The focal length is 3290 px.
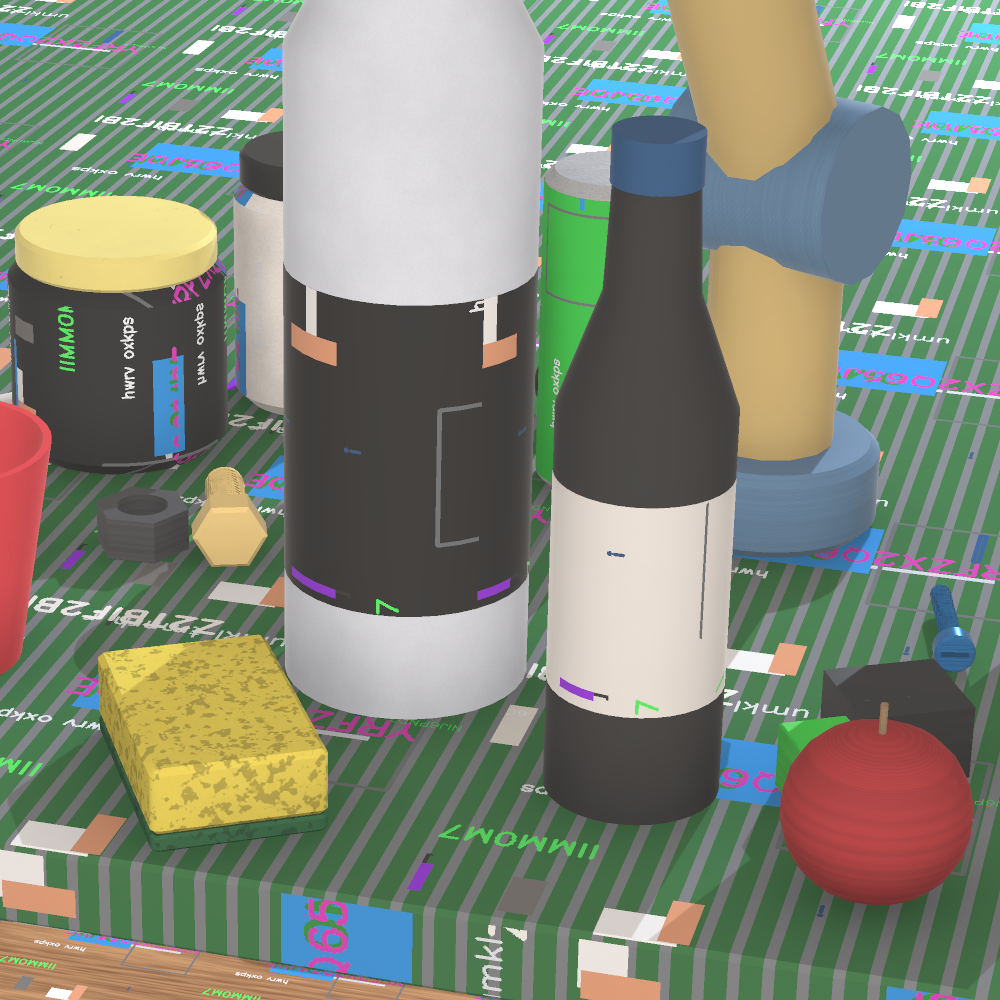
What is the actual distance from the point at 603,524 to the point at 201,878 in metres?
0.17

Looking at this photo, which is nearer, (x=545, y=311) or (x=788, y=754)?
(x=788, y=754)

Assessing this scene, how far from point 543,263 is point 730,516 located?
0.27m

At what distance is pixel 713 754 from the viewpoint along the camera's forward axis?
1098 millimetres

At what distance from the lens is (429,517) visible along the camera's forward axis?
1.13m

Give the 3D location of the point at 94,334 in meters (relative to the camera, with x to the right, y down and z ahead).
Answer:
(-0.163, -0.066, 1.319)

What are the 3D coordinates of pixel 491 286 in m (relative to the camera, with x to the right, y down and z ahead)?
(-0.003, -0.072, 1.102)

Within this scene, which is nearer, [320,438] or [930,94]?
[320,438]

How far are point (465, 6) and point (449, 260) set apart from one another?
8.4cm

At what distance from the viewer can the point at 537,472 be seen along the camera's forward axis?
4.430 ft

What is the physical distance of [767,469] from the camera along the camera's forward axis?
1.28 metres

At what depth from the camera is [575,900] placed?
1.04m

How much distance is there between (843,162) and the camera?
1.23m

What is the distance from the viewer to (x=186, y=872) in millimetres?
1057

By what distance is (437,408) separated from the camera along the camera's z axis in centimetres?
111.1

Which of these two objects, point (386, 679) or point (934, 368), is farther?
point (934, 368)

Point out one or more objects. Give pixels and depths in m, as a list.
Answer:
- nut [142,524]: 1.265 m

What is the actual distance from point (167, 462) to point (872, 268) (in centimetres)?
30.1
